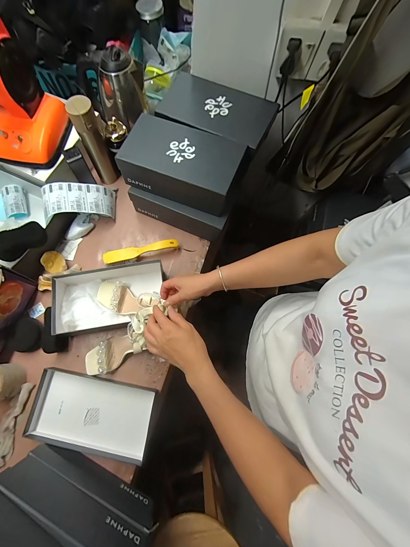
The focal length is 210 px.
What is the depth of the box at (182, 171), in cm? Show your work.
Edge pixels: (124, 141), (239, 182)
Real span parallel to the image plane: about 32.8 cm
Span in the image = sqrt((239 - 124)^2 + (182 - 141)^2) = 122 px
Depth = focal length * real span / span in the image = 210 * 32.8 / 122 = 56.5 cm
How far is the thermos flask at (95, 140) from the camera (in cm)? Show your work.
Edge pixels: (75, 95), (110, 185)
Real span parallel to the image plane: about 28.6 cm
Span in the image = sqrt((110 - 75)^2 + (185 - 95)^2) = 97 px
Depth = focal length * real span / span in the image = 210 * 28.6 / 97 = 61.9 cm
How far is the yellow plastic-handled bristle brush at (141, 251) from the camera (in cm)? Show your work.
Edge pixels: (103, 259), (178, 243)
Real span parallel to the image plane: about 23.5 cm
Span in the image = sqrt((178 - 103)^2 + (259 - 243)^2) = 77 px
Depth = focal length * real span / span in the image = 210 * 23.5 / 77 = 64.1 cm
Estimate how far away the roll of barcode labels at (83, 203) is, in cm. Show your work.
Edge pixels: (42, 203), (115, 198)
Real span parallel to the image plane: about 22.9 cm
Span in the image = sqrt((115 - 42)^2 + (203 - 198)^2) = 73 px
Depth = focal length * real span / span in the image = 210 * 22.9 / 73 = 65.9 cm
